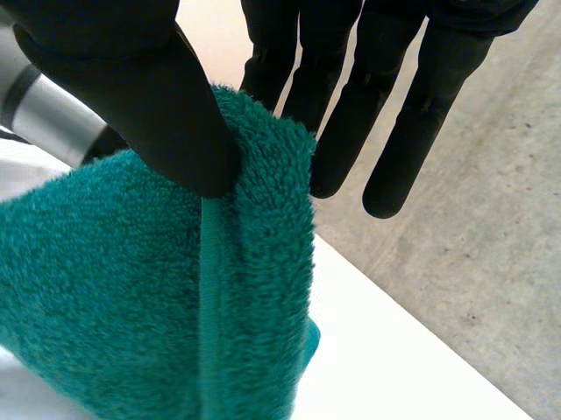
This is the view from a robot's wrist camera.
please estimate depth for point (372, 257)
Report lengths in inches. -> 31
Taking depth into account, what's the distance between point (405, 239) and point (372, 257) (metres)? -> 0.08
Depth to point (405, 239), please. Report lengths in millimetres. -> 744
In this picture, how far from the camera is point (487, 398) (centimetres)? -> 57
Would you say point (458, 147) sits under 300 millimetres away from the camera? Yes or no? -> no
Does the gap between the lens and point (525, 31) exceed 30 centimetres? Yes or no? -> yes
